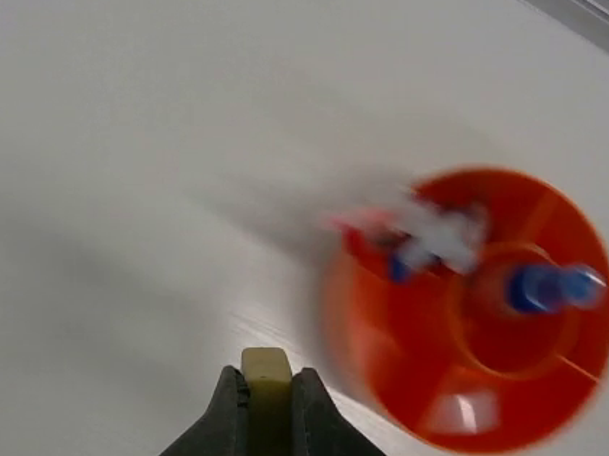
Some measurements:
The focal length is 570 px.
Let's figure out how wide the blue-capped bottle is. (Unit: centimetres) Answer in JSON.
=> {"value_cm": 1.9}
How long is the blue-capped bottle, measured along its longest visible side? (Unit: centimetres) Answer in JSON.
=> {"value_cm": 4.1}
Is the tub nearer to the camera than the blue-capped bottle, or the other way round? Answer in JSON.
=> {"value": "blue-capped bottle"}
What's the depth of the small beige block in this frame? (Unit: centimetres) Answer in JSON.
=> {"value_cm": 12.6}
